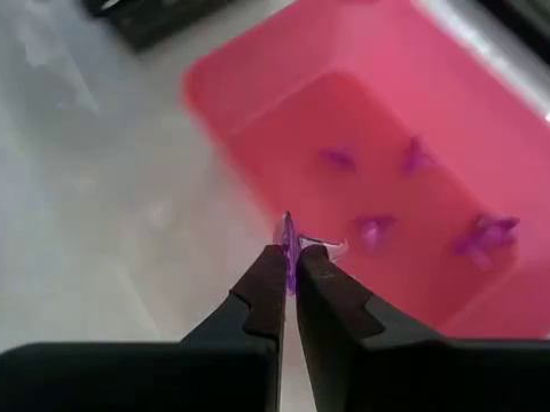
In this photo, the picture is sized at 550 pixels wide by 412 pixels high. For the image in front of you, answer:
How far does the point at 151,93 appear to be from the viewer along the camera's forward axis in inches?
9.84

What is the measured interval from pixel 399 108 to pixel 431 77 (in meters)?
0.034

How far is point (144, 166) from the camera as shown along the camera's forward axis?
0.766 feet

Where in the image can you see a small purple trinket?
(287, 234)

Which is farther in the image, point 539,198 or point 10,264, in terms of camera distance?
point 10,264

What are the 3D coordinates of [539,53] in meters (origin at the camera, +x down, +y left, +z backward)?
(-0.102, -0.176, -0.250)

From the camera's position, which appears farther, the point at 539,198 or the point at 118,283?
the point at 118,283

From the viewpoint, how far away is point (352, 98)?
0.243 meters

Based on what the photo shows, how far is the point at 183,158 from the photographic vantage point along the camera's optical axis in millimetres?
235

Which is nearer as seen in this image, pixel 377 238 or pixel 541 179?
pixel 541 179

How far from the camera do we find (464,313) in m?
0.200

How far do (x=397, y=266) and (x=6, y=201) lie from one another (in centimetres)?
24.2

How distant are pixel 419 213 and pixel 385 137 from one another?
51 mm

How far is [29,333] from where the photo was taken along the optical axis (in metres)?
0.204

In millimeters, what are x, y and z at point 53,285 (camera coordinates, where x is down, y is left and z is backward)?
(47, 130, -212)

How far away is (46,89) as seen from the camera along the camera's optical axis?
0.828 ft

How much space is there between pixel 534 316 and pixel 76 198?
0.246 metres

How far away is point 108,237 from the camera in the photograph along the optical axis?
0.220 meters
